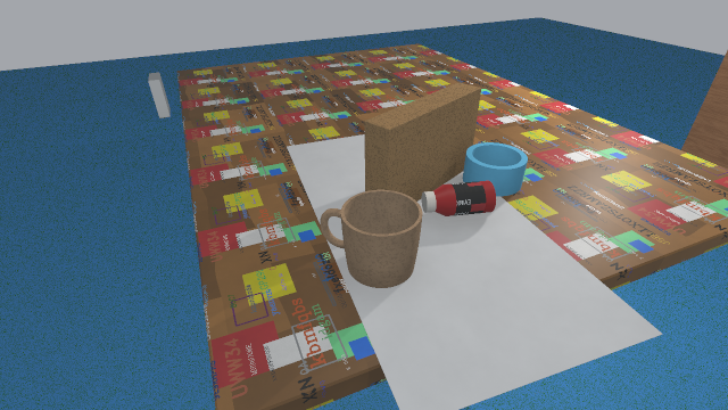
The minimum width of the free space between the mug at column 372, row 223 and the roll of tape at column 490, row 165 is 18.5 cm.
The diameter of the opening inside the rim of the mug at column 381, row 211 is 8.6 cm.
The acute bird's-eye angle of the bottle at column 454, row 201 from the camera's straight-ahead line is 82 deg.
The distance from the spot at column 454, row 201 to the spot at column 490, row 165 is 10.4 cm.
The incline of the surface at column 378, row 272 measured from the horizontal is 85 deg.
